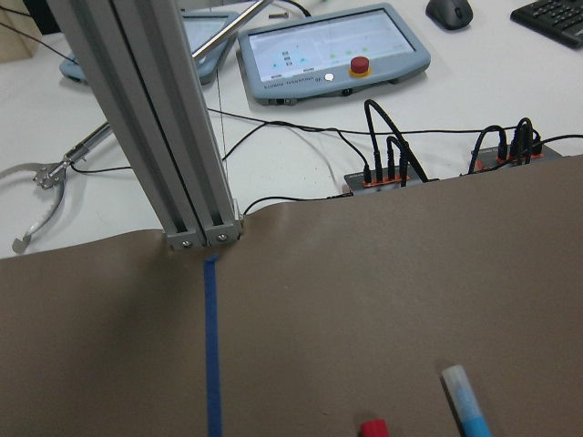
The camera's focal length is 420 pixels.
The spot at 133,313 appears at a camera distance of 35.1 cm.
In this image, the depth of the spot at 67,151 is roughly 57.2 cm.
The offset in depth of the spot at 41,46 relative to the spot at 263,368 is 47.8 cm.
In this image, the depth of the spot at 524,221 is roughly 37.5 cm.
Taking depth into account, the spot at 41,46 and the spot at 56,45 are 3.0 cm apart.
The 3D distance between the spot at 524,221 and the spot at 133,313 comes to 34.9 cm.
